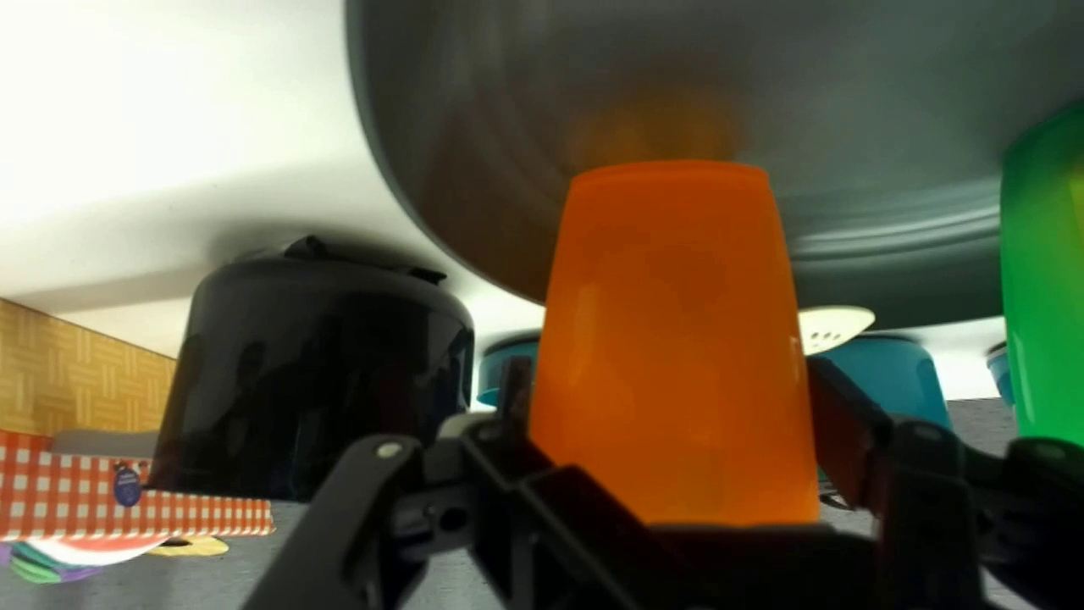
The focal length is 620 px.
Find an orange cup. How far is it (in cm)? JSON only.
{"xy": [673, 339], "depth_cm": 13.6}
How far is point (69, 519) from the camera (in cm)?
27.3
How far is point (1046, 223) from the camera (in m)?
0.15
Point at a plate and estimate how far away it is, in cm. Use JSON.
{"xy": [474, 127], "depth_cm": 13.9}
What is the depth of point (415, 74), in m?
0.11
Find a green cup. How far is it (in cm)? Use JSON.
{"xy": [1046, 280], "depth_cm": 14.7}
